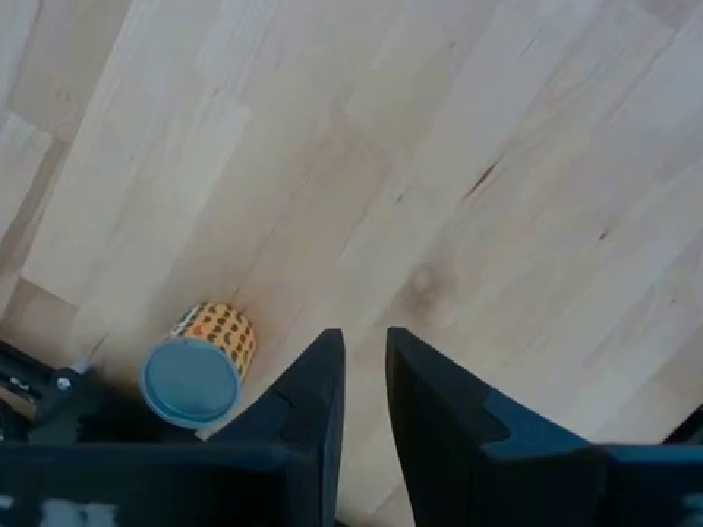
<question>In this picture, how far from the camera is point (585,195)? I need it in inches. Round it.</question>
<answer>Depth: 12 inches.</answer>
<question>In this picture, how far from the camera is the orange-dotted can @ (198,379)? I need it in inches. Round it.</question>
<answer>Depth: 11 inches.</answer>
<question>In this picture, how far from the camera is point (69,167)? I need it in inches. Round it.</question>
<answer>Depth: 12 inches.</answer>
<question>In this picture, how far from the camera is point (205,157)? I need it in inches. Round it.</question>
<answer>Depth: 12 inches.</answer>
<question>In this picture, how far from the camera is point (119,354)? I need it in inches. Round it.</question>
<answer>Depth: 14 inches.</answer>
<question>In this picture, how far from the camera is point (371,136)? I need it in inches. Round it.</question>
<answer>Depth: 12 inches.</answer>
